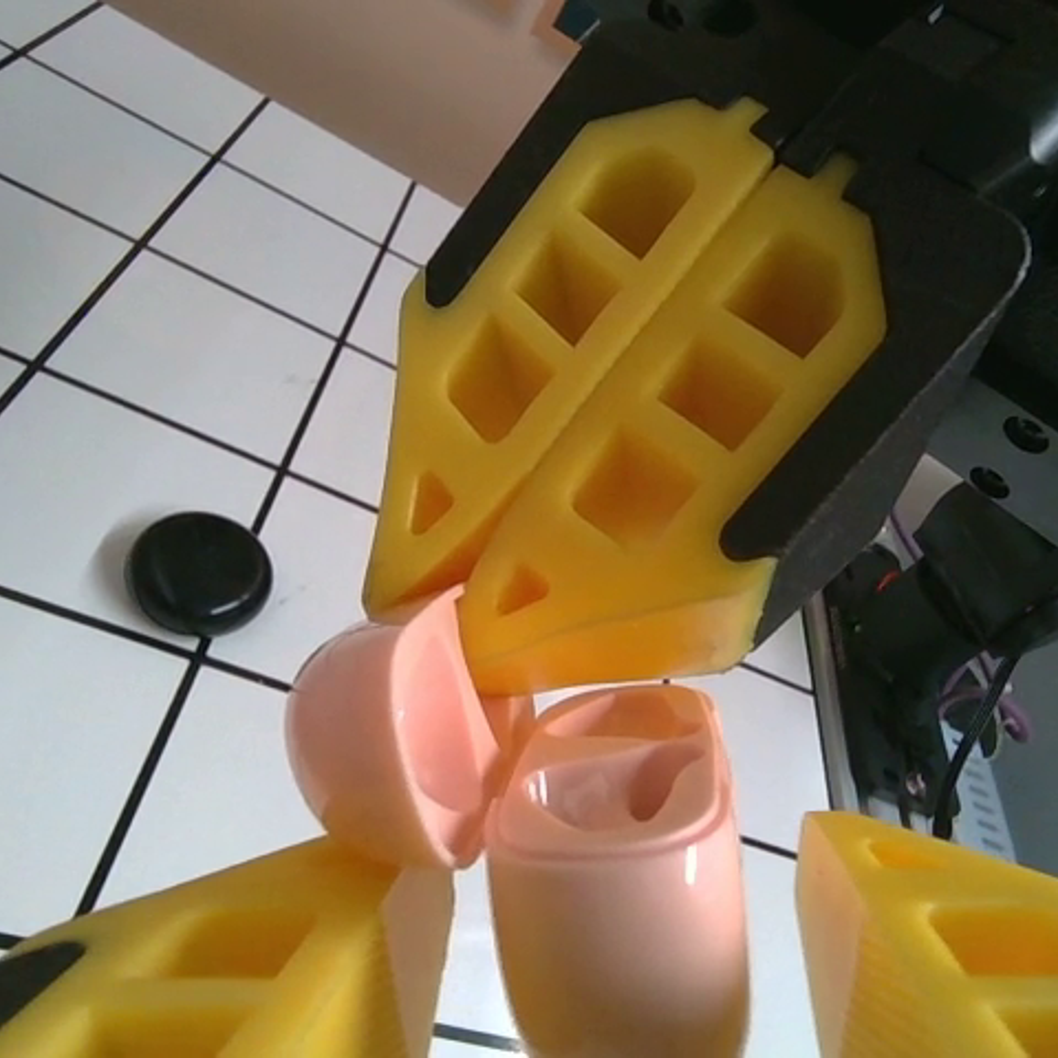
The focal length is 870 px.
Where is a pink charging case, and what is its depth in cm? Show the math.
Pixel: (600, 803)
Endpoints: (388, 622), (746, 1015)
Size in the image = sqrt((746 - 388)^2 + (1015 - 622)^2) = 532 px
True size: about 4.4 cm
Depth = focal length * true size / size in the image = 870 * 4.4 / 532 = 7.2 cm
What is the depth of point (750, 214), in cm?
8.7
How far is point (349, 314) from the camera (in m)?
0.464
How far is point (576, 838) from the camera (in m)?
0.066
